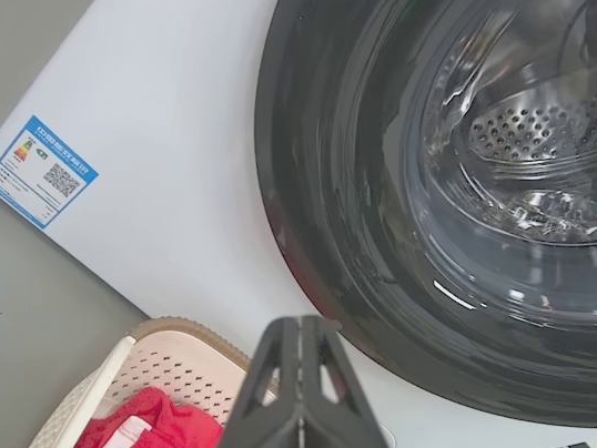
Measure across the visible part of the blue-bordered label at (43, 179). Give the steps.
Real size ≈ 7.5 cm
Edge pixels: (8, 148), (68, 202)
Size in pixels = √((68 − 8)² + (202 − 148)²) = 81 px
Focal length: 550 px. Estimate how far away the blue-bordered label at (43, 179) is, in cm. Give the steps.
Depth = focal length × real size ÷ size in pixels = 550 × 7.5 ÷ 81 = 50.9 cm
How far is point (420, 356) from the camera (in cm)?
50.1
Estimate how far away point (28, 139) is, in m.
0.509
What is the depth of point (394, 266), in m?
0.463
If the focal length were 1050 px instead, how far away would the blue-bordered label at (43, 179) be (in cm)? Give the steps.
Depth = focal length × real size ÷ size in pixels = 1050 × 7.5 ÷ 81 = 97.2 cm
